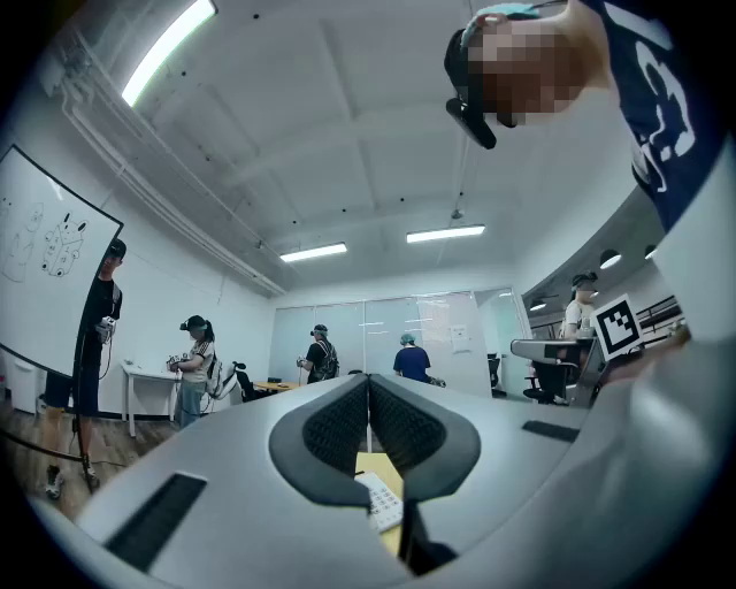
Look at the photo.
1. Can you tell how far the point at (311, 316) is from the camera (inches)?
154.2 in
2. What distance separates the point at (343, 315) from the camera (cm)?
375.7 cm
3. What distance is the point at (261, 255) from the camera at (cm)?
399.4 cm
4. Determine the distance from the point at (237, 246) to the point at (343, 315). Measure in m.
2.868 m
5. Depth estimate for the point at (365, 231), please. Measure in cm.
370.1 cm
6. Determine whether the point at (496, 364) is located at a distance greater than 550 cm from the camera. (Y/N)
N
